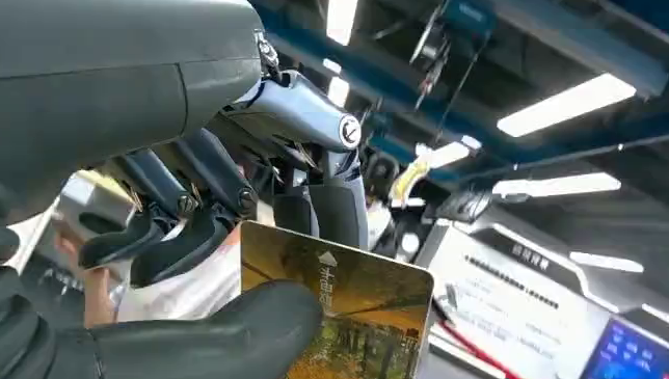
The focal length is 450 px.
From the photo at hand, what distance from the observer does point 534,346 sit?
3541mm

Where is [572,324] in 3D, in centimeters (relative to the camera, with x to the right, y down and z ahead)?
(188.8, 107.3, 357.8)

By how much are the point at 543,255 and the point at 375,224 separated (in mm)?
2566

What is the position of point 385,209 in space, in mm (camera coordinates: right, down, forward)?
(190, 75, 1692)

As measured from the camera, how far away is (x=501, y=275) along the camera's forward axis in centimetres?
362.9

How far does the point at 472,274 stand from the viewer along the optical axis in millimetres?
3621

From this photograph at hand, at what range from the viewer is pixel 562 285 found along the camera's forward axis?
363.1cm

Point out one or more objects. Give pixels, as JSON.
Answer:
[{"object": "card", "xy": [344, 357]}]

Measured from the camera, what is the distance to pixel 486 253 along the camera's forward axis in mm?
3654

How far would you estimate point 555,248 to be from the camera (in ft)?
12.088

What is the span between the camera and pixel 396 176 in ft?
5.582

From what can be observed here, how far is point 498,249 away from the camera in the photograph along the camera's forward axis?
366.4cm
